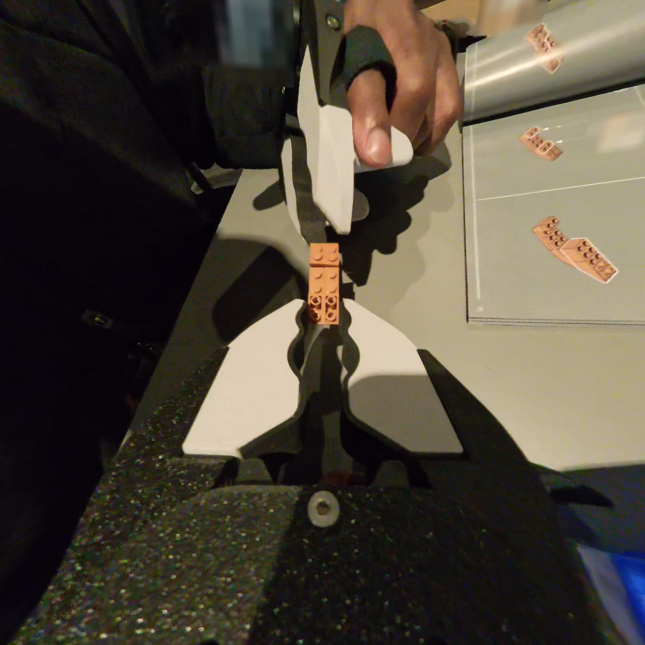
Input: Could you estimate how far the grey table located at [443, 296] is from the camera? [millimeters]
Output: 170 millimeters
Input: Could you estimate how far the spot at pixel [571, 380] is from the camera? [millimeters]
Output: 128 millimeters
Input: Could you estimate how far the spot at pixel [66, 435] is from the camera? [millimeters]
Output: 183 millimeters
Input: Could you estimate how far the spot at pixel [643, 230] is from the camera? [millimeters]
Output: 145 millimeters
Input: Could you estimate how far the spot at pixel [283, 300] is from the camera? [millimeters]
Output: 216 millimeters
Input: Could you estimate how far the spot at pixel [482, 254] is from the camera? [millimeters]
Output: 171 millimeters
